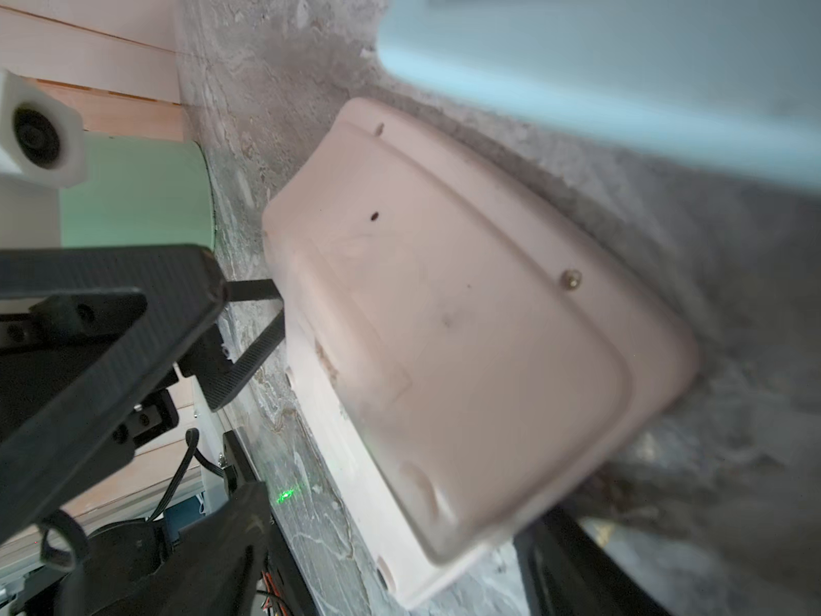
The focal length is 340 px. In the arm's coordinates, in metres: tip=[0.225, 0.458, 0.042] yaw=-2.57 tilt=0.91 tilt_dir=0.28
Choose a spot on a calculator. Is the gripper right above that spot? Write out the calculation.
Calculator: pixel (453, 320)
Spot straight below the gripper: (462, 457)
Error right in the picture ≈ 0.013 m (measured parallel to the ground, though from here the point appears left of the landing spot)
Error up in the picture ≈ 0.050 m
Picture right, in the arm's axes = (cos(yaw), sin(yaw)) = (cos(-2.57), sin(-2.57)) = (-0.841, -0.541)
Picture up, in the arm's axes = (-sin(yaw), cos(yaw)) = (0.541, -0.841)
Move = error right × picture right + error up × picture up = 0.013 × (-0.841, -0.541) + 0.050 × (0.541, -0.841) = (0.016, -0.049) m
Target = tip + move = (0.225, 0.458) + (0.016, -0.049) = (0.241, 0.409) m
Length of the move = √(0.016² + (-0.049)²) = 0.052 m
Lined up (within 0.02 m)? 0.052 ≥ 0.02, so no
